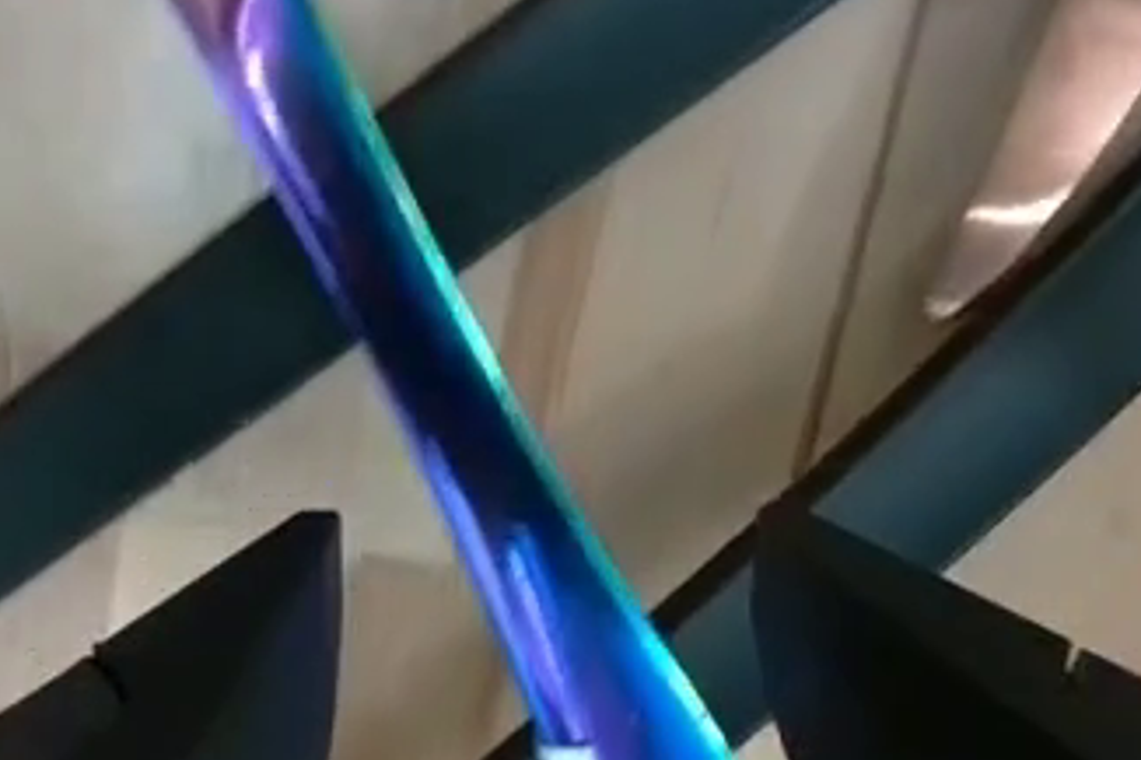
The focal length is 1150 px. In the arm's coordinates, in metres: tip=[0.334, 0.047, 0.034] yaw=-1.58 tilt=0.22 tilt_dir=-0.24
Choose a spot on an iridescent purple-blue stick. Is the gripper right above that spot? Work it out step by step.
Iridescent purple-blue stick: at (400, 365)
Where the gripper would land: (540, 503)
Offset right in the image ~ -0.016 m
Offset up in the image ~ 0.017 m
Image right, in the arm's axes = (cos(yaw), sin(yaw)) = (cos(-1.58), sin(-1.58)) = (-0.009, -1.000)
Image up, in the arm's axes = (-sin(yaw), cos(yaw)) = (1.000, -0.009)
Move = offset right * image right + offset up * image up = -0.016 * (-0.009, -1.000) + 0.017 * (1.000, -0.009) = (0.017, 0.016) m
Target = tip + move = (0.334, 0.047) + (0.017, 0.016) = (0.351, 0.063) m
Length of the move = sqrt(0.017**2 + 0.016**2) = 0.023 m
Lined up (within 0.02 m)? 0.023 >= 0.02, so no
